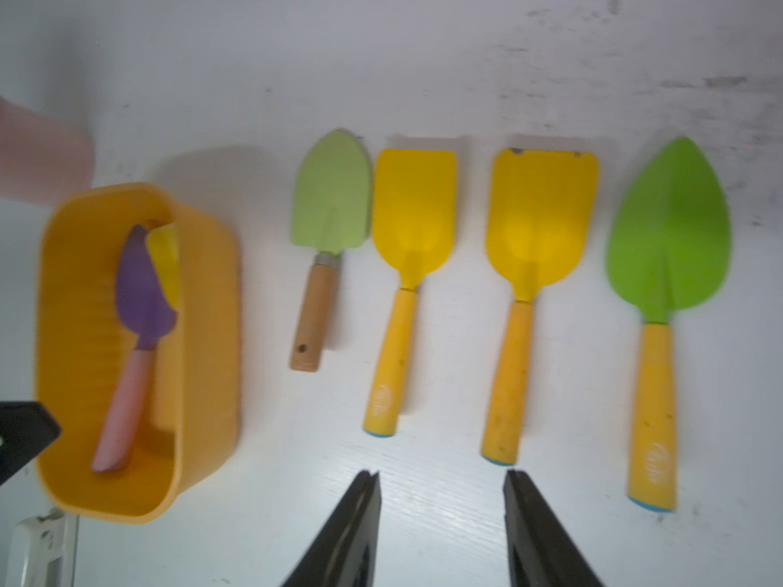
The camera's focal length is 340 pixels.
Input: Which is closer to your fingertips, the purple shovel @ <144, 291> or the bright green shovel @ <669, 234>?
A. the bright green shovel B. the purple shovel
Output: A.
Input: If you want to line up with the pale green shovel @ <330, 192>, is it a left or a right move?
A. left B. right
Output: A.
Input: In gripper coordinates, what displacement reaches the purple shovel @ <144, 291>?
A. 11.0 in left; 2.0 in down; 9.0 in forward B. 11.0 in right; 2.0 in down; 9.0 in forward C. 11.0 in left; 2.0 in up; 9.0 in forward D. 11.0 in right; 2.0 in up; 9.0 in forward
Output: A.
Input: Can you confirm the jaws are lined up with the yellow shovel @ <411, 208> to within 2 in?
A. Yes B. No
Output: A.
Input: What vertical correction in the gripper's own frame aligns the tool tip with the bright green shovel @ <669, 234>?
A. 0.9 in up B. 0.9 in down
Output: A.
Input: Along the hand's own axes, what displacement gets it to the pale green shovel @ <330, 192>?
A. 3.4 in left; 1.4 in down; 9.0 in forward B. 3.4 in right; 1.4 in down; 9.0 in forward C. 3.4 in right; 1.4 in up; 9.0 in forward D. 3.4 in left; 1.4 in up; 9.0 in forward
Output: D.
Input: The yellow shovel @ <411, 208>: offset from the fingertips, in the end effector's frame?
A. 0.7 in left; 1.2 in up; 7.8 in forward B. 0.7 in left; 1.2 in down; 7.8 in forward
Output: A.
